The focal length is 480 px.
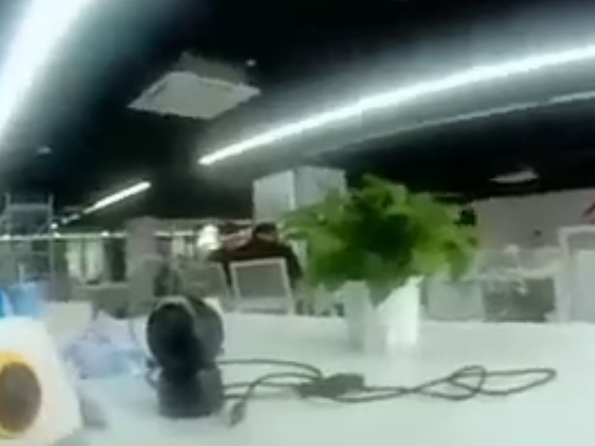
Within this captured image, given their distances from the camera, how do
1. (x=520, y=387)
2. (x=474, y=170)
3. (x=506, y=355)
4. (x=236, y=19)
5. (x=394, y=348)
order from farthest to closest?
(x=474, y=170), (x=236, y=19), (x=394, y=348), (x=506, y=355), (x=520, y=387)

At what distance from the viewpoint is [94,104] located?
442.8 cm

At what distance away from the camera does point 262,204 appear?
223.20 inches

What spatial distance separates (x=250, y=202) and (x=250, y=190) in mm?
138

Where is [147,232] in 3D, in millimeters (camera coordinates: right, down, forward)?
(-1790, 87, 5626)

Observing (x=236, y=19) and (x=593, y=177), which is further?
(x=593, y=177)

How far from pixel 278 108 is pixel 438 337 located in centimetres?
417.4

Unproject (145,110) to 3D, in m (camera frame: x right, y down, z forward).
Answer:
(-1.551, -1.147, 4.693)

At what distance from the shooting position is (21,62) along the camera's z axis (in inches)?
135.20

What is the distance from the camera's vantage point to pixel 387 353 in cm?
85.5

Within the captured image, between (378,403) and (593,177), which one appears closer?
(378,403)

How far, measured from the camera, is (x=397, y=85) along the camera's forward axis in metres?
4.32

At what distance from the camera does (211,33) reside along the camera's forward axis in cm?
350.8

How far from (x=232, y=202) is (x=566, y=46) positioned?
12.926 feet

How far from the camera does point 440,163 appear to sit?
17.738ft

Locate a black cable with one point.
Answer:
[371,383]

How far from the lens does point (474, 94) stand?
4315 millimetres

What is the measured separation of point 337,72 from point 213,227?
2.37 metres

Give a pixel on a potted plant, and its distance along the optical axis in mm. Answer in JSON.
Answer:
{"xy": [383, 248], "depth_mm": 833}
